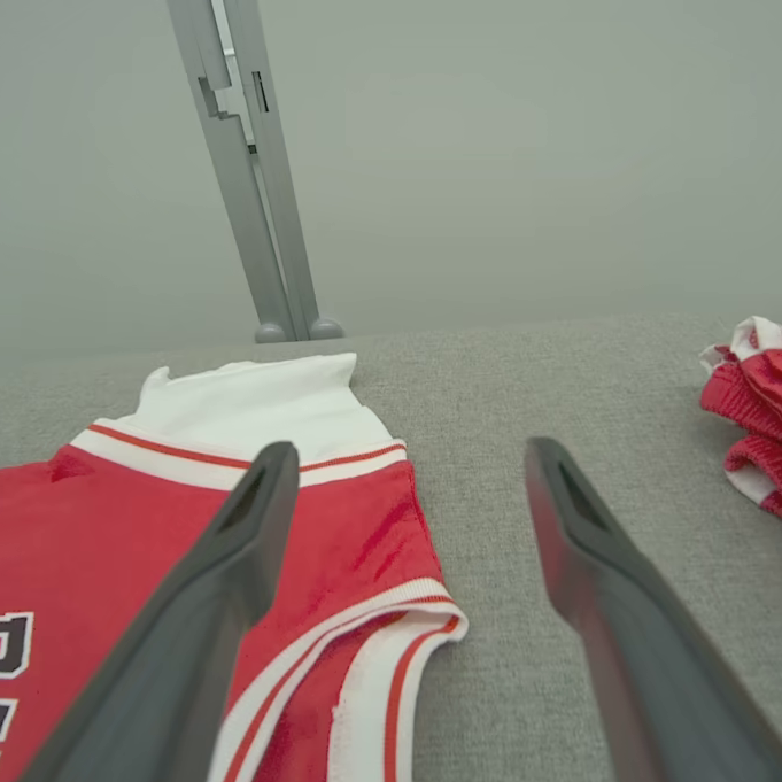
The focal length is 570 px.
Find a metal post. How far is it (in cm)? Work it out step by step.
Position in the image: (244, 177)
Opposite edges: (217, 178), (287, 159)
Size in pixels = √((287 - 217)² + (178 - 159)²) = 73 px
True size ≈ 7.8 cm
Distance = focal length × true size / size in pixels = 570 × 7.8 / 73 = 60.9 cm
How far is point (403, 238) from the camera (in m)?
0.618
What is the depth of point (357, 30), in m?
0.506
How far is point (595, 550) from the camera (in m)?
0.081
